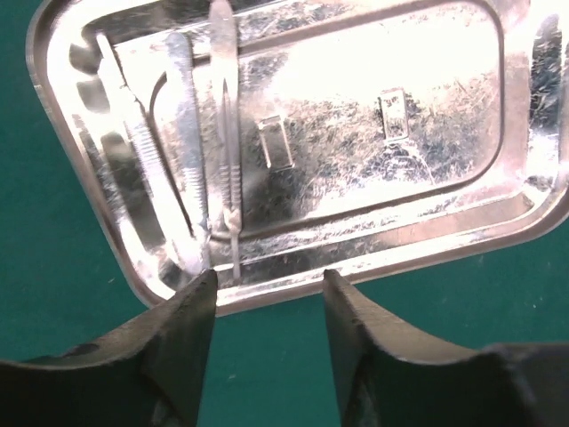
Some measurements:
Input: How far is point x=393, y=362 from me, looking through this camera in centimetres? Tell me briefly.
Output: Somewhere near 5.5 cm.
Input: Quick one: depth of point x=232, y=77 in centimetres? Tell me briefly.
Output: Close to 15.9 cm.
Input: From point x=18, y=338, how far is point x=512, y=124 in centimetres? Tell me briefly.
Output: Close to 30.1 cm.
Input: Is it point x=512, y=124 or point x=18, y=338 that's closer to the camera? Answer in a sentence.
Output: Point x=512, y=124 is closer to the camera.
Input: Looking at this photo, what's the depth of point x=204, y=253 in centimetres? Tell me briefly.
Output: Maybe 19.0 cm.
Input: What's the straight distance from point x=292, y=197 over to point x=232, y=77 in centimetres? Tell me briefly.
Output: ~6.5 cm
Input: what is distance of point x=472, y=157 to the camera
Use centimetres. Tell me briefly.
Output: Estimated at 18.0 cm.
